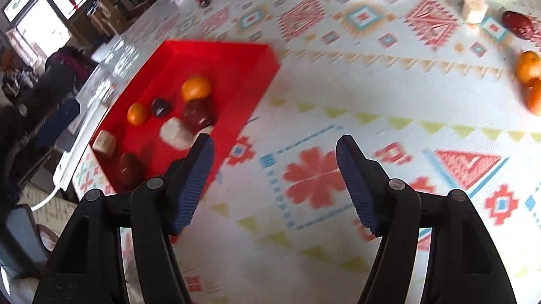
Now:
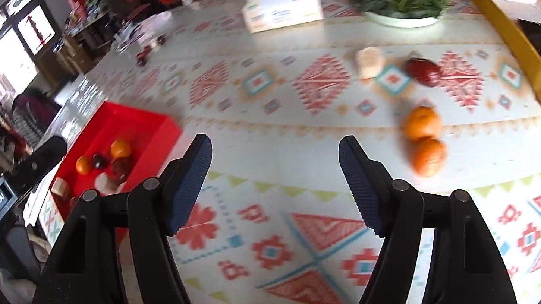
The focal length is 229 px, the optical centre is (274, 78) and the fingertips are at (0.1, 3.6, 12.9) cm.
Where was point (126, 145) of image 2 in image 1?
[205, 83]
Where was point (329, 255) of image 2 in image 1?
[474, 193]
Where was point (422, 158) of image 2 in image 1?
[535, 98]
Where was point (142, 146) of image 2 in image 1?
[226, 84]
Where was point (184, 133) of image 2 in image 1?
[282, 67]
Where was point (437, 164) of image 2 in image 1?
out of view
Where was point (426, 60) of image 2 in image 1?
[521, 14]
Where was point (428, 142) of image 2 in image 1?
[539, 83]
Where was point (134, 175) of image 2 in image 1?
[228, 116]
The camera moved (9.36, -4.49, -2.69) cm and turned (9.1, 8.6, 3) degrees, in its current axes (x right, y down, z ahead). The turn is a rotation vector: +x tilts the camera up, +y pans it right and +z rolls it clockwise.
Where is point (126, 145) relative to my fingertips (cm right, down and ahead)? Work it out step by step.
Match in image 1: (205, 83)
Lens distortion: too large to triangulate
Depth by eye ~ 26.9 cm
Right of the camera ~ -21.1 cm
Down from the camera ~ 9.7 cm
From the fingertips = (right, down, depth) - fingertips = (-21.1, 9.7, 26.9) - (0.1, 3.6, 12.9) = (-21.2, 6.1, 14.0) cm
Would closing now pinch that exact spot? no
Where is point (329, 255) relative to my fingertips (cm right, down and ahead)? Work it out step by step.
Match in image 1: (474, 193)
Lens distortion: too large to triangulate
Depth by eye ~ 13.8 cm
Right of the camera ~ 4.4 cm
Down from the camera ~ 14.1 cm
From the fingertips = (right, down, depth) - fingertips = (4.4, 14.1, 13.8) - (0.1, 3.6, 12.9) = (4.3, 10.5, 0.9) cm
Would closing now pinch that exact spot? no
